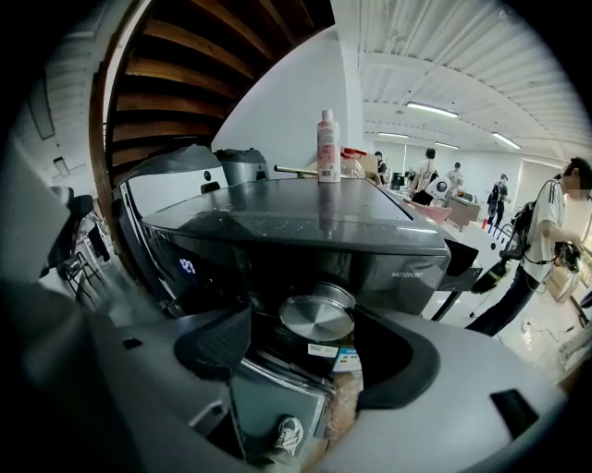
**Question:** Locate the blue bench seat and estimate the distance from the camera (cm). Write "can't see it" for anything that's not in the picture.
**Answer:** can't see it

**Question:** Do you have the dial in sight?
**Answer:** yes

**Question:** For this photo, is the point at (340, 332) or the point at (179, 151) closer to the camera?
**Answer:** Of the point at (179, 151) and the point at (340, 332), the one nearer the lens is the point at (340, 332).

